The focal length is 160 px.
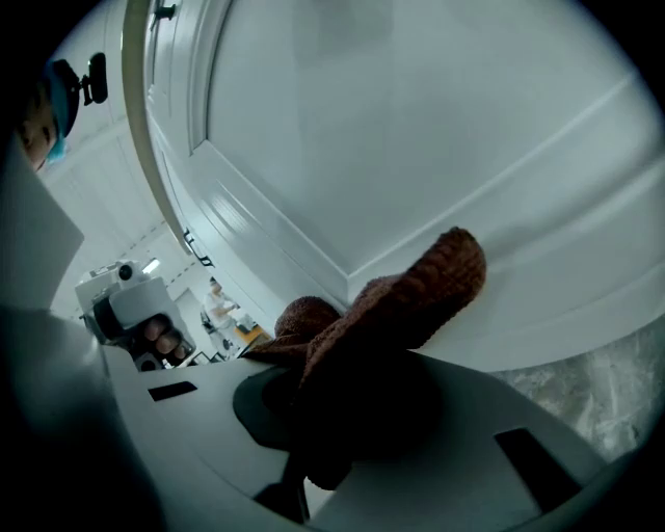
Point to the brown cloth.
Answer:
(405, 300)

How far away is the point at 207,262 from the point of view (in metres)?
0.318
